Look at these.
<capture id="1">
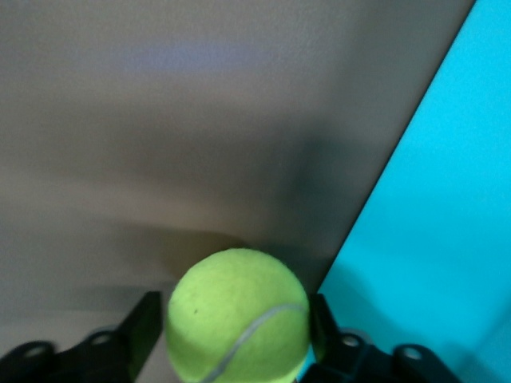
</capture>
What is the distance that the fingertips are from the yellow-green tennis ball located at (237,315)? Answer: Roughly 5 centimeters
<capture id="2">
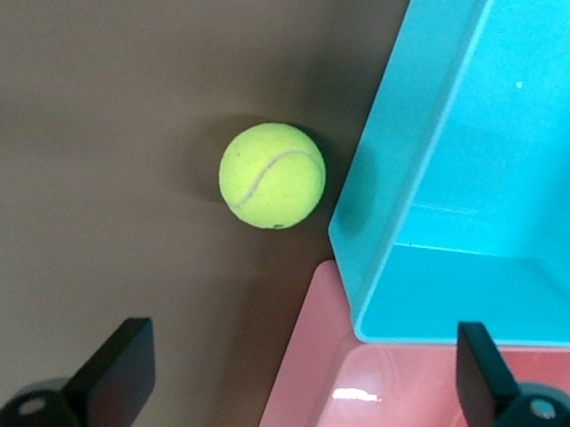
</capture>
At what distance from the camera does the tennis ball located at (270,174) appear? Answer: Roughly 30 centimeters
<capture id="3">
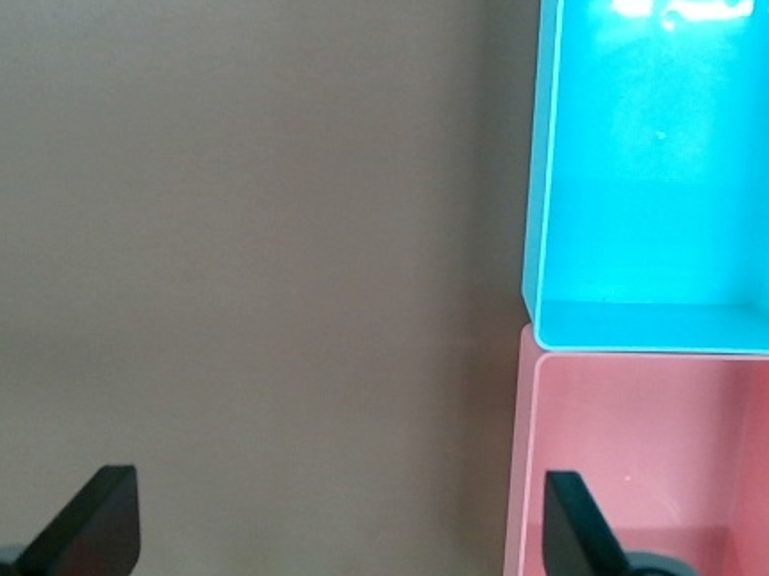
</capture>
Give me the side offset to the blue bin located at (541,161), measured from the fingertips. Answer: Right: 13 centimeters
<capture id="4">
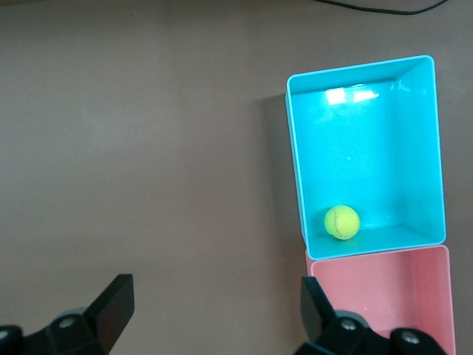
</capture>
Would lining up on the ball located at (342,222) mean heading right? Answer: Yes
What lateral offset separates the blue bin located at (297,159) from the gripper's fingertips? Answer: Right: 11 centimeters
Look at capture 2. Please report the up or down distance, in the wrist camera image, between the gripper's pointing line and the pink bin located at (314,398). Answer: Down: 14 centimeters
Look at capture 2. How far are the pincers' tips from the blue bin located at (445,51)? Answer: Roughly 17 centimeters
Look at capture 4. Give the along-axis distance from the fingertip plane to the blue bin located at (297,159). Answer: Roughly 33 centimeters
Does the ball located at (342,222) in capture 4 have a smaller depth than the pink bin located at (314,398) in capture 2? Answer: No
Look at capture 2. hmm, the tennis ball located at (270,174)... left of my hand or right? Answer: Left
